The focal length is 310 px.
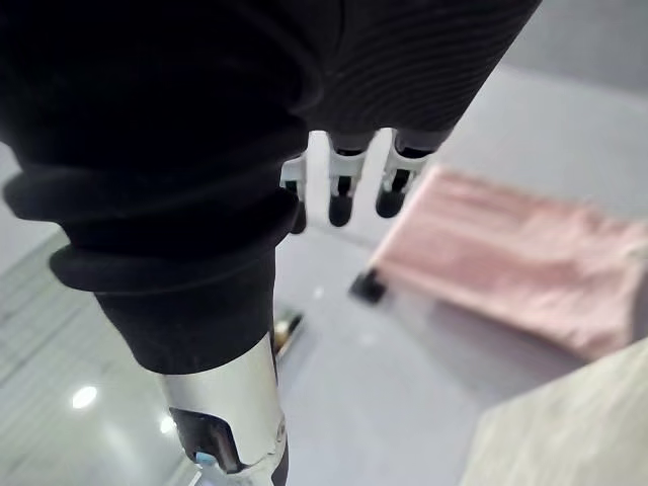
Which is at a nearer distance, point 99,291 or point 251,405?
point 99,291

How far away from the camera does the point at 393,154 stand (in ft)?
0.459

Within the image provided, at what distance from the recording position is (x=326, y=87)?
7.7 centimetres

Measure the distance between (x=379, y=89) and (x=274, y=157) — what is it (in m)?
0.043

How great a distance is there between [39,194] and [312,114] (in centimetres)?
6.7

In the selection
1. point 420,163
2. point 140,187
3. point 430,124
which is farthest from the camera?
point 420,163

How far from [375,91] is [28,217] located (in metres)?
0.080

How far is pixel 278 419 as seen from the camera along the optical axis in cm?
9.5

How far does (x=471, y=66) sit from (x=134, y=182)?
0.267 ft

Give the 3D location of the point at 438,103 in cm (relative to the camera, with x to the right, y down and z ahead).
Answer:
(3.5, -4.3, 8.5)

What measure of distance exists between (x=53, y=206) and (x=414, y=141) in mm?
104

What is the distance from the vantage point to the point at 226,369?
0.072 meters

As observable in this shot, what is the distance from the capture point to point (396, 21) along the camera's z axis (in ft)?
0.202

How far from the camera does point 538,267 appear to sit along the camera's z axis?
1.982 ft

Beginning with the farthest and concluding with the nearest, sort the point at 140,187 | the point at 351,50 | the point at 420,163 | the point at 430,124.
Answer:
the point at 420,163 > the point at 430,124 > the point at 351,50 > the point at 140,187

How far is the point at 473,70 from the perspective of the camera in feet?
0.255

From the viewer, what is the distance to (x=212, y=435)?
0.079 m

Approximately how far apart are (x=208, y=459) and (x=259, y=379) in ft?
0.088

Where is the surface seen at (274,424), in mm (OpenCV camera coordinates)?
(-13, 52, 93)

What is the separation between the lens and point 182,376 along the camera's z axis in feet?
0.231

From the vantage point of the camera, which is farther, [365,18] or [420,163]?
[420,163]

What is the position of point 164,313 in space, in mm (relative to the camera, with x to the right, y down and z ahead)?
(-31, 12, 61)

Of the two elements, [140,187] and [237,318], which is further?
[237,318]
